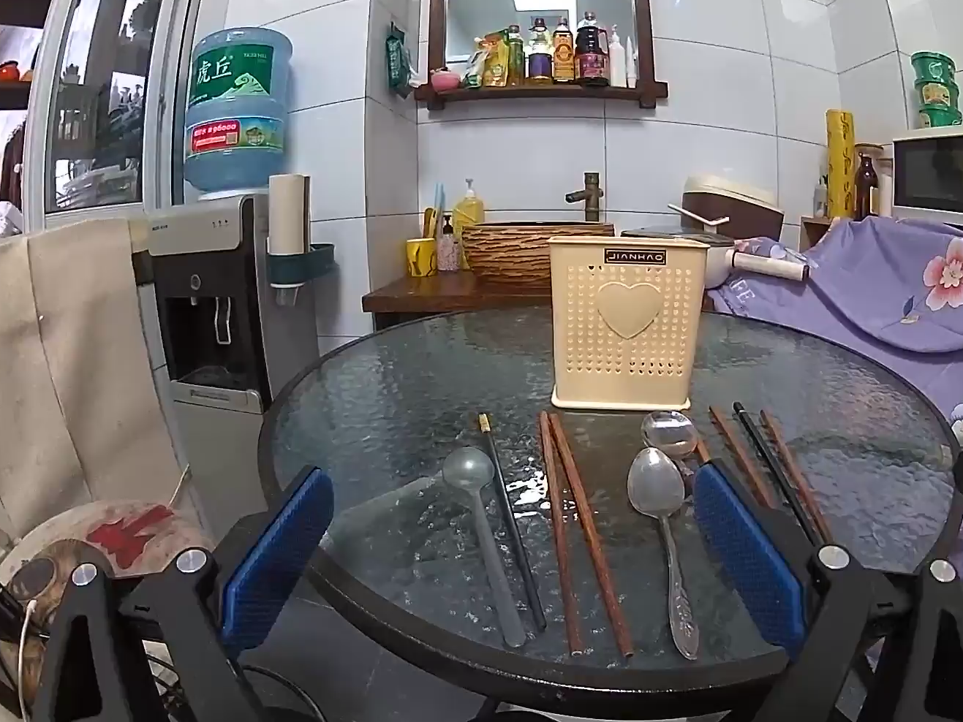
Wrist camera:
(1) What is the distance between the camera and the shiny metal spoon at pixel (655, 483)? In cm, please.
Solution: 26.5 centimeters
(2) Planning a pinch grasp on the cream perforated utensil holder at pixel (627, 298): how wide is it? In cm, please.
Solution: 13.1 centimeters
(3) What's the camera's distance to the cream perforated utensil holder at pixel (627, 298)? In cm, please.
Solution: 37.8 centimeters
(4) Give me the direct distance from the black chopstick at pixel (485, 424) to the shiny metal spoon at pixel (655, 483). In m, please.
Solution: 0.165 meters
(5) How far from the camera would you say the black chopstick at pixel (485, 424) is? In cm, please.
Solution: 38.2 centimeters
